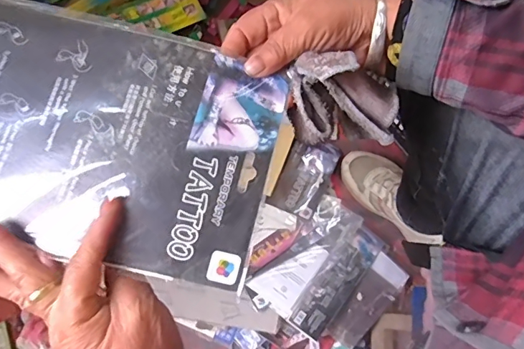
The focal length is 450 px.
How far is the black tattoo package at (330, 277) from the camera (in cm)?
73.0
